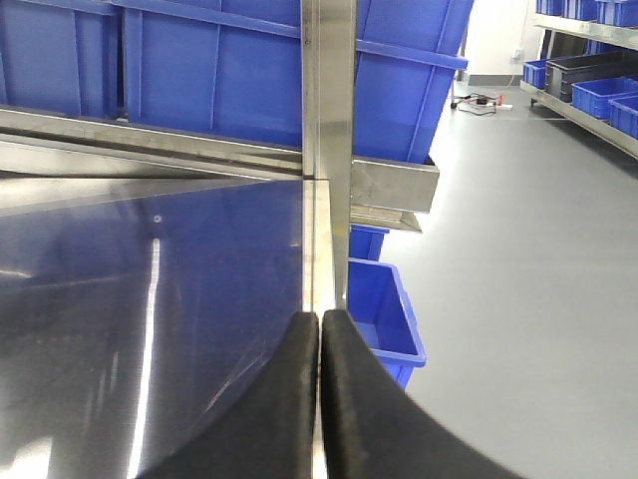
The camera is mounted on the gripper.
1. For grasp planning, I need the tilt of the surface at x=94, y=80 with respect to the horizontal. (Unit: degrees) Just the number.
84
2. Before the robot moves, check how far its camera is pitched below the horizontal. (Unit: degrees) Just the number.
26
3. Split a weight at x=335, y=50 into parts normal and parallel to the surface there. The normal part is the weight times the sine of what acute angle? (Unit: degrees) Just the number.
4
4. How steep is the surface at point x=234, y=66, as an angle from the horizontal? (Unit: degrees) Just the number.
85
